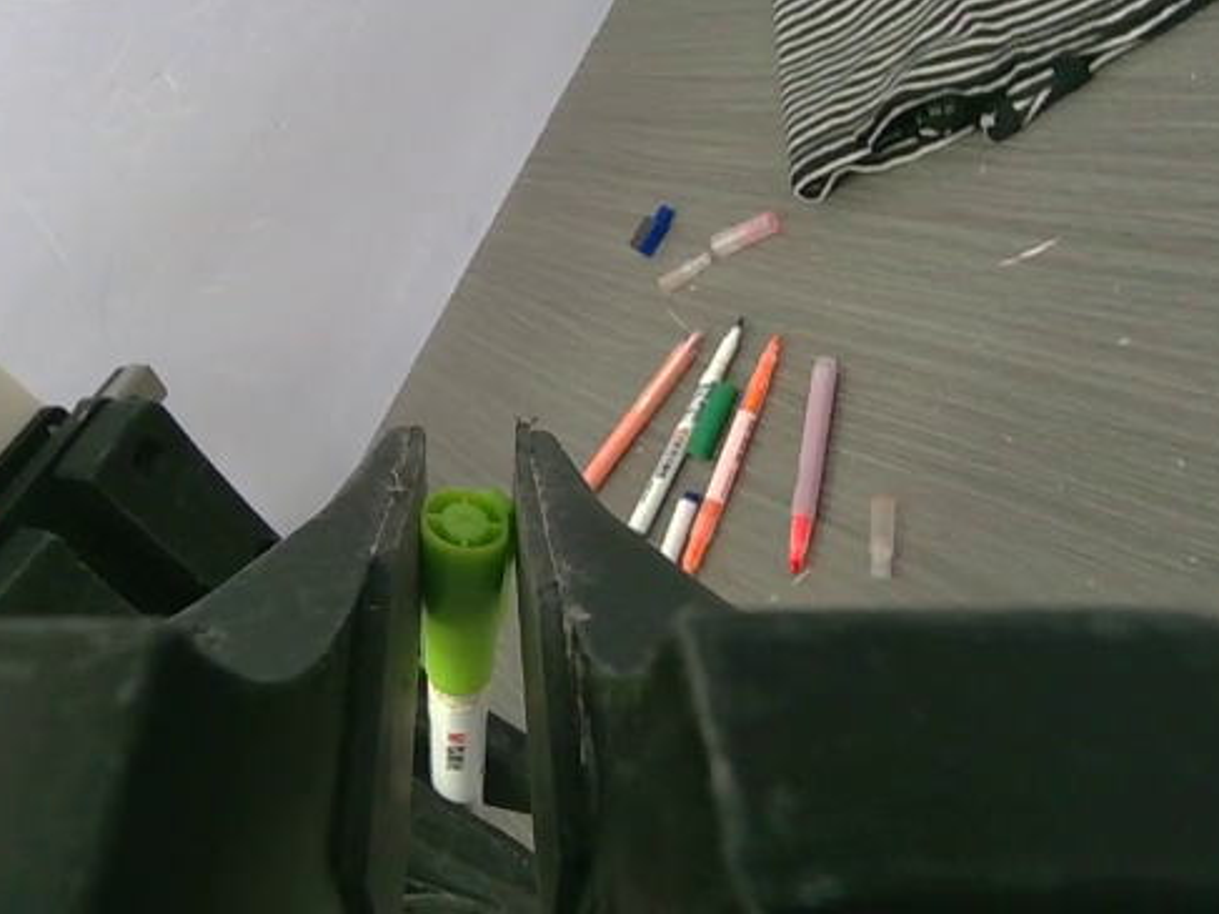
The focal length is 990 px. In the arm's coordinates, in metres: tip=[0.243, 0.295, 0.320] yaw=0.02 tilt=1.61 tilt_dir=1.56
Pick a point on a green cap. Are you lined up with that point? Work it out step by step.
Green cap: pixel (466, 552)
Spot straight below the gripper: (1168, 845)
Gap right in the picture ≈ 0.008 m (as if seen from straight overhead; perspective puts the point's pixel left of the landing spot)
Gap up in the picture ≈ -0.024 m (as if seen from straight overhead; perspective puts the point's pixel above the landing spot)
Picture right, in the arm's axes = (cos(yaw), sin(yaw)) = (cos(0.02), sin(0.02)) = (1.000, 0.020)
Picture up, in the arm's axes = (-sin(yaw), cos(yaw)) = (-0.020, 1.000)
Move = gap right × picture right + gap up × picture up = 0.008 × (1.000, 0.020) + (-0.024) × (-0.020, 1.000) = (0.008, -0.024) m
Goal = tip + move = (0.243, 0.295) + (0.008, -0.024) = (0.251, 0.271) m
Distance to move = √(0.008² + (-0.024)²) = 0.025 m
Lined up (within 0.02 m)? 0.025 ≥ 0.02, so no
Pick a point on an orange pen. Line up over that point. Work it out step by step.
Orange pen: pixel (727, 469)
Spot straight below the gripper: (1168, 845)
Gap right in the picture ≈ -0.117 m
Gap up in the picture ≈ 0.192 m
Picture right, in the arm's axes = (cos(yaw), sin(yaw)) = (cos(0.02), sin(0.02)) = (1.000, 0.020)
Picture up, in the arm's axes = (-sin(yaw), cos(yaw)) = (-0.020, 1.000)
Move = gap right × picture right + gap up × picture up = -0.117 × (1.000, 0.020) + 0.192 × (-0.020, 1.000) = (-0.121, 0.190) m
Goal = tip + move = (0.243, 0.295) + (-0.121, 0.190) = (0.122, 0.485) m
Distance to move = √((-0.121)² + 0.190²) = 0.225 m
Lined up before the move (within 0.02 m)? 0.225 ≥ 0.02, so no
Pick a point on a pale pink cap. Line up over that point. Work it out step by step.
Pale pink cap: pixel (754, 231)
Spot straight below the gripper: (1168, 845)
Gap right in the picture ≈ -0.067 m
Gap up in the picture ≈ 0.324 m
Picture right, in the arm's axes = (cos(yaw), sin(yaw)) = (cos(0.02), sin(0.02)) = (1.000, 0.020)
Picture up, in the arm's axes = (-sin(yaw), cos(yaw)) = (-0.020, 1.000)
Move = gap right × picture right + gap up × picture up = -0.067 × (1.000, 0.020) + 0.324 × (-0.020, 1.000) = (-0.073, 0.323) m
Goal = tip + move = (0.243, 0.295) + (-0.073, 0.323) = (0.170, 0.618) m
Distance to move = √((-0.073)² + 0.323²) = 0.331 m
Lined up before the move (within 0.02 m)? 0.331 ≥ 0.02, so no
